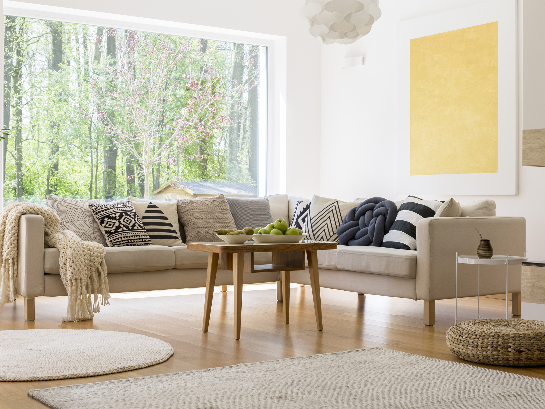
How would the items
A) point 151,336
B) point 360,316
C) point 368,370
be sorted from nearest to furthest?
point 368,370, point 151,336, point 360,316

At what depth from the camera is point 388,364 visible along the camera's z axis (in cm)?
275

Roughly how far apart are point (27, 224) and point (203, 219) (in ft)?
4.91

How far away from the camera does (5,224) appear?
4.19 metres

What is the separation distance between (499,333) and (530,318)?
30.6 inches

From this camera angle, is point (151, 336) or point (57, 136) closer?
point (151, 336)

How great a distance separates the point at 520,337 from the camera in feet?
9.06

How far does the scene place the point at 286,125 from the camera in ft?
22.1

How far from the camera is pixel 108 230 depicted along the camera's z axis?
15.4ft

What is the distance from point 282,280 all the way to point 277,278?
3.35ft

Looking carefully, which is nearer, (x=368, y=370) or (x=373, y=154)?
(x=368, y=370)

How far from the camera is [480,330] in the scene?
2.87 meters

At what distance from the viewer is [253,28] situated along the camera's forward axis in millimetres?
6583

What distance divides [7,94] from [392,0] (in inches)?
142

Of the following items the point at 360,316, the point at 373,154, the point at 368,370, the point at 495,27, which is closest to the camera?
the point at 368,370

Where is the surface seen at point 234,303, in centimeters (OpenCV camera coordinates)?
(-20, 52, 338)

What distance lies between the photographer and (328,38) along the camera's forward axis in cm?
414

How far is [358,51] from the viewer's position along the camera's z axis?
6538mm

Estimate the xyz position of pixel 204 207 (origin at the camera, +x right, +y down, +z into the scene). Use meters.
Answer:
(-0.55, 0.02, 5.26)

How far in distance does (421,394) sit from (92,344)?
1630 mm

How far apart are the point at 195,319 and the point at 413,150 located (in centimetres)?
284

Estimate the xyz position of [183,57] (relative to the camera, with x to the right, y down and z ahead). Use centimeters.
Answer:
(-89, -146, 647)

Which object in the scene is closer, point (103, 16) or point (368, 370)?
point (368, 370)
